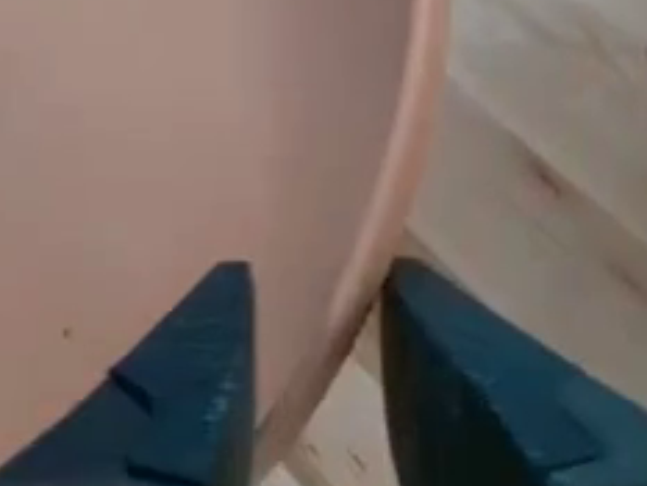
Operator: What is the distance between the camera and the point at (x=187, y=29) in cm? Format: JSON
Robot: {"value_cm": 14.5}
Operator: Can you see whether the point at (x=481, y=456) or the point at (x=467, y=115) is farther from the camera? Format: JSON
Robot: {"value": "point at (x=467, y=115)"}
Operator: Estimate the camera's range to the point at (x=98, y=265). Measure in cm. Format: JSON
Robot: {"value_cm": 15.1}
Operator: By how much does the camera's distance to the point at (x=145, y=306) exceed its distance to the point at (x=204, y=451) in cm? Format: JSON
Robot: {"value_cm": 7.9}
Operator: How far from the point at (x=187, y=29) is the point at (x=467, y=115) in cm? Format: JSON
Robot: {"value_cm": 16.0}
